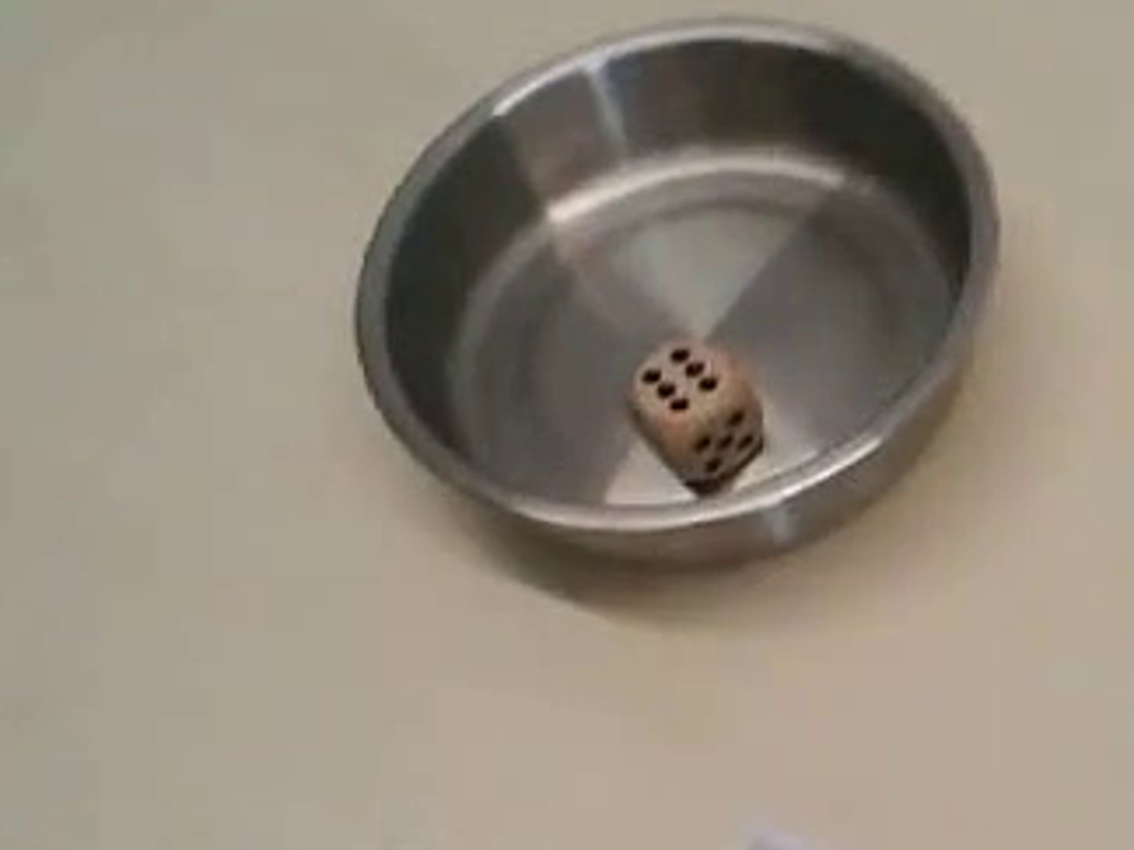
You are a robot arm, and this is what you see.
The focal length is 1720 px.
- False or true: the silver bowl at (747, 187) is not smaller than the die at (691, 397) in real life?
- true
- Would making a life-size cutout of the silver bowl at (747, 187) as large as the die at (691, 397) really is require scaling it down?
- yes
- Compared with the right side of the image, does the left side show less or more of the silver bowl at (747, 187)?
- less
